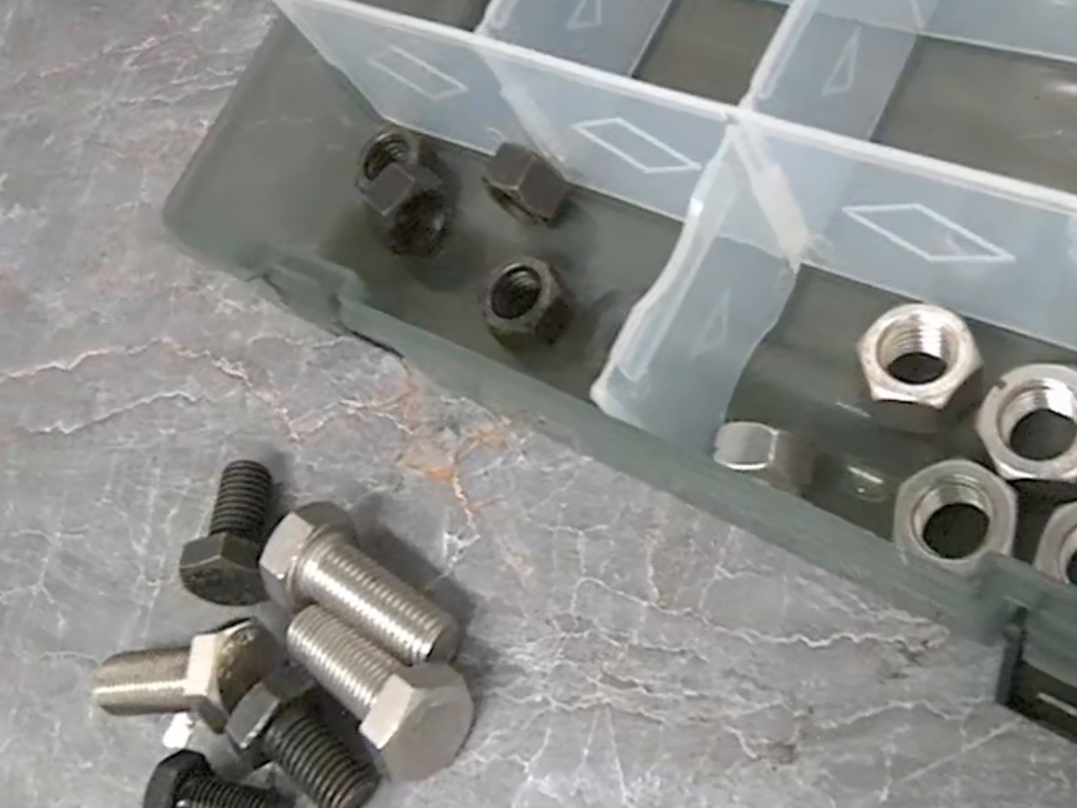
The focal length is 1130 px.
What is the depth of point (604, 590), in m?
0.266
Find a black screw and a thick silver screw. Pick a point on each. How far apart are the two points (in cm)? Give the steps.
Black screw: pixel (194, 800), depth ≈ 27.4 cm
Thick silver screw: pixel (327, 570), depth ≈ 27.6 cm
Gap in the image plane ≈ 6.1 cm
Depth gap = 27.6 - 27.4 = 0.2 cm
Distance = sqrt(gap in the image plane^2 + depth gap^2) = sqrt(6.1^2 + 0.2^2) = 6.1 cm
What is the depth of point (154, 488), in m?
0.333
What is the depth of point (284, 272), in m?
0.276
